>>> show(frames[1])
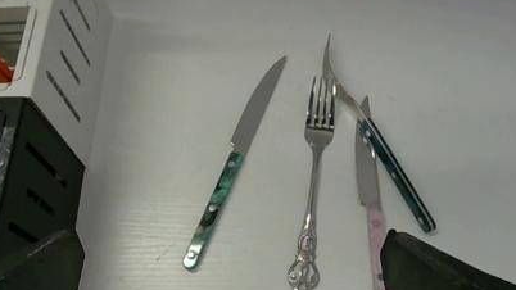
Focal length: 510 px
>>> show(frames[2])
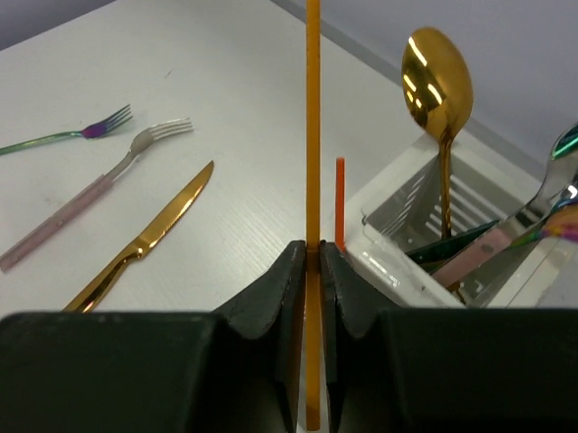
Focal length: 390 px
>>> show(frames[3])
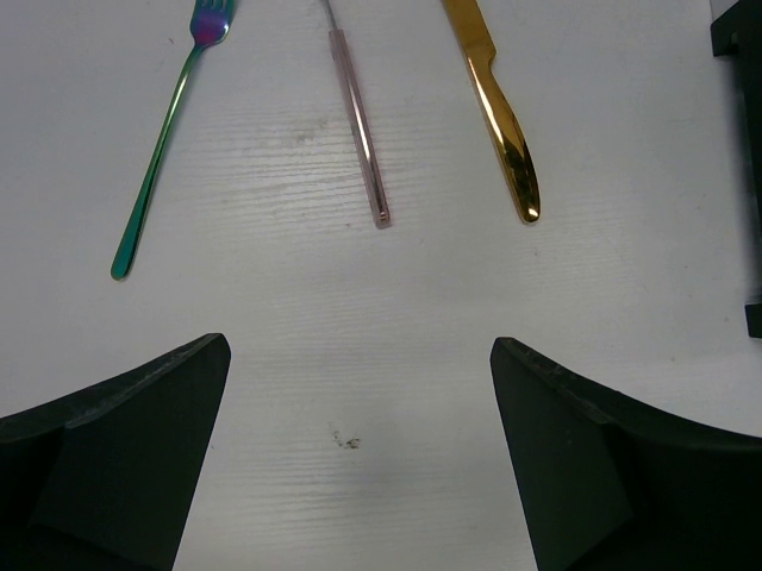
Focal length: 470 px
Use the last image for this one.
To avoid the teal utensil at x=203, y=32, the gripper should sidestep right.
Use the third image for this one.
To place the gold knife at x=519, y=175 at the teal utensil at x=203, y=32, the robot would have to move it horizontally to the left in the image.
